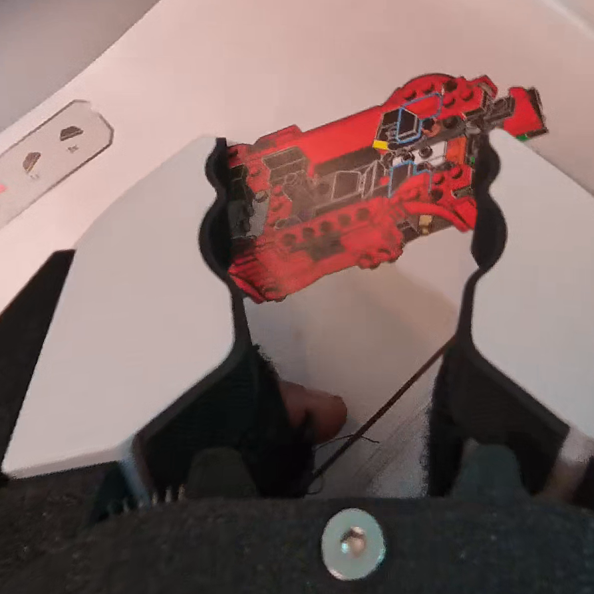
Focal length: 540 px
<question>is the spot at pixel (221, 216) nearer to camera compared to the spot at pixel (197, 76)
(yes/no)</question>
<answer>Yes</answer>
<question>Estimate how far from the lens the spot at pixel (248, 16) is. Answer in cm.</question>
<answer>Approx. 14.1 cm</answer>
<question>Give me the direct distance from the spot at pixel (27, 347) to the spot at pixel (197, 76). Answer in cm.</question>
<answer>Approx. 9.5 cm</answer>
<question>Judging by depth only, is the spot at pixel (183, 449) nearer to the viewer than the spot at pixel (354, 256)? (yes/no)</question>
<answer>Yes</answer>
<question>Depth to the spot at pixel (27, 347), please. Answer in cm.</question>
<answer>Approx. 8.2 cm</answer>
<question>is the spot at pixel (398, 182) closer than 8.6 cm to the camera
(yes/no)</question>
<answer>No</answer>
